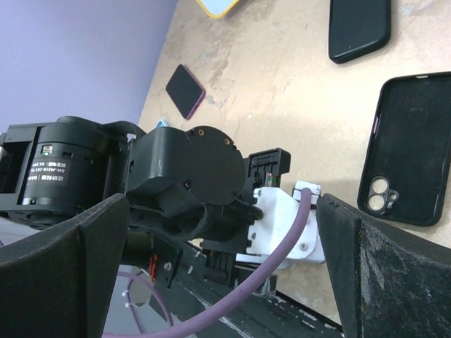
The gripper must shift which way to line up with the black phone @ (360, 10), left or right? right
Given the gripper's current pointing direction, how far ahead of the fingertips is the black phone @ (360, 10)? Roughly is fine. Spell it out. thirty-one centimetres
